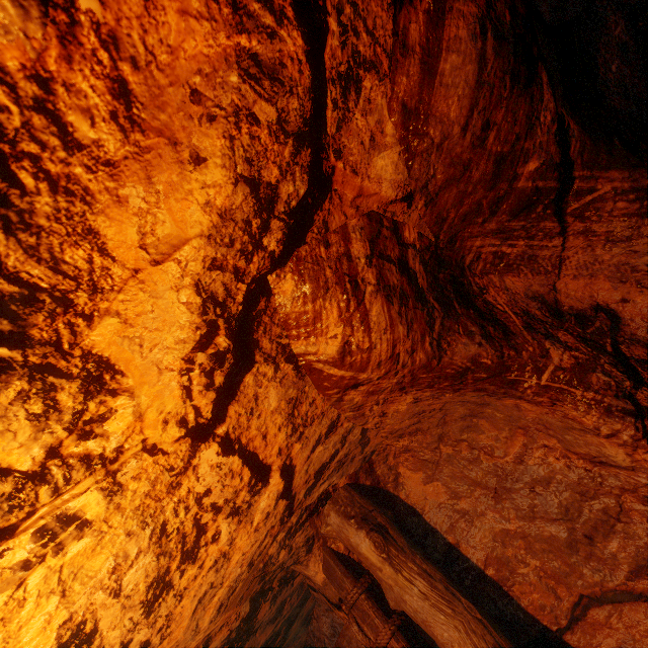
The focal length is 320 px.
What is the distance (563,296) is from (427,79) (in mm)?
1506

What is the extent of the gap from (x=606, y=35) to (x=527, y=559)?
3196mm

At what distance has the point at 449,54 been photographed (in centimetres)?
116

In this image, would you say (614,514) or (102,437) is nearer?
(102,437)

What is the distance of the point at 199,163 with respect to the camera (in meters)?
0.90

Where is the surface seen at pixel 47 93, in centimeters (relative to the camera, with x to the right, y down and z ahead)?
(-55, -46, 65)

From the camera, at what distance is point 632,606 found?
1.83 m

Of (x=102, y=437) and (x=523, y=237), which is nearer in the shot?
(x=102, y=437)

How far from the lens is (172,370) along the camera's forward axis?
1.16m

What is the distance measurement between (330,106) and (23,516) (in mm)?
1586

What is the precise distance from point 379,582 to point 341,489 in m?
0.61

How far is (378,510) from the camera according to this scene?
2.35 meters

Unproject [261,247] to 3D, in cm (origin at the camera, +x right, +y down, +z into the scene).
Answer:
(-22, -27, 115)

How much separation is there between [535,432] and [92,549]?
2336 mm

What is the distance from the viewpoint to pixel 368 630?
219cm

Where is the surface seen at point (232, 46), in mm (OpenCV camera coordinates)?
(-236, -715, 833)

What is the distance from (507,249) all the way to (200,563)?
2.31 metres

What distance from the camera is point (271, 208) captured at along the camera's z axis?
3.55 feet

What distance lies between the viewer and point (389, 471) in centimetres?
264

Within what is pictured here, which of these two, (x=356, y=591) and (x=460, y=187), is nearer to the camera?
(x=460, y=187)

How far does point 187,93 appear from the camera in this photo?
81 cm

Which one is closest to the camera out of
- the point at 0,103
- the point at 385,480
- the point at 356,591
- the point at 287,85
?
the point at 0,103

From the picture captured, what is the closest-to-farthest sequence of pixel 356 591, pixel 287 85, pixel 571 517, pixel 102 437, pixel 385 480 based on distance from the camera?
pixel 287 85 < pixel 102 437 < pixel 571 517 < pixel 356 591 < pixel 385 480
